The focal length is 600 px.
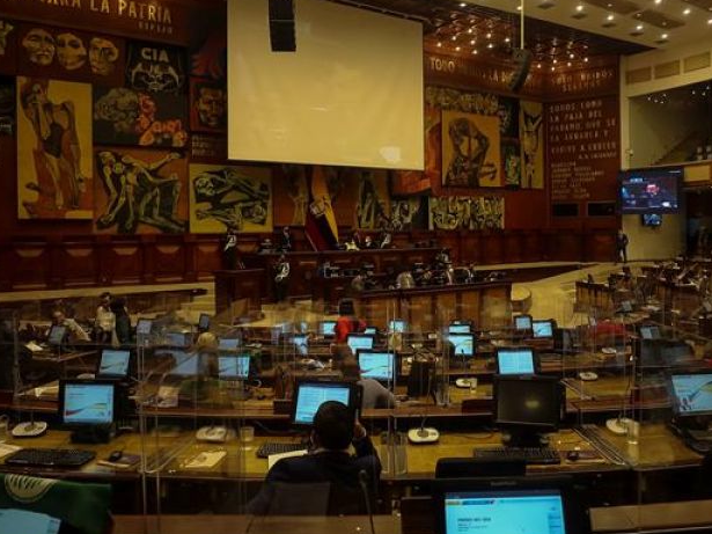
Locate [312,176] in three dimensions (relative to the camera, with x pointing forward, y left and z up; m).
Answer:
(15.70, 1.13, 2.38)

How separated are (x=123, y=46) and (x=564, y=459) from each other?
42.3 feet

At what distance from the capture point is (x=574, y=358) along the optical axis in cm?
617

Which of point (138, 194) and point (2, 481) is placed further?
point (138, 194)

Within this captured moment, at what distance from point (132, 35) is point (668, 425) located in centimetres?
1322

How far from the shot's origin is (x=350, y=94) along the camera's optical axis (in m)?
14.9

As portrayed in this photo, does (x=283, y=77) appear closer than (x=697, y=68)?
Yes

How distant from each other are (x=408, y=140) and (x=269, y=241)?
4.75m

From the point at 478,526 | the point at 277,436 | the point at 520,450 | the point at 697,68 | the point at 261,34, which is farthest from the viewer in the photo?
the point at 697,68

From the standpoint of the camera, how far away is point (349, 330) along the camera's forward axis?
7.66 m

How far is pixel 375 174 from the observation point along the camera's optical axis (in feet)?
55.3

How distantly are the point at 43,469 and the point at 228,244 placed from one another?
9.81 metres

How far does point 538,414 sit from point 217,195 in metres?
11.5

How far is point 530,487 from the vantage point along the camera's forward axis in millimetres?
1998

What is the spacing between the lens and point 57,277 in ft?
41.8

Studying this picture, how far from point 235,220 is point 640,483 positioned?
41.4ft

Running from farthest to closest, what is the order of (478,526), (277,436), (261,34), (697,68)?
(697,68) > (261,34) > (277,436) > (478,526)

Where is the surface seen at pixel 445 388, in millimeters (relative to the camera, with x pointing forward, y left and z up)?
(4982, -747, -1003)

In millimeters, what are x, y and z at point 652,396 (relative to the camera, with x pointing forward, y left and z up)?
(3695, -1867, -813)

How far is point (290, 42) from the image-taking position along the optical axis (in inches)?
370

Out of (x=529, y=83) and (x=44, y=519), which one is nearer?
(x=44, y=519)

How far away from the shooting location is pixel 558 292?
609 inches

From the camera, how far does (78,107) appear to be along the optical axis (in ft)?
42.1
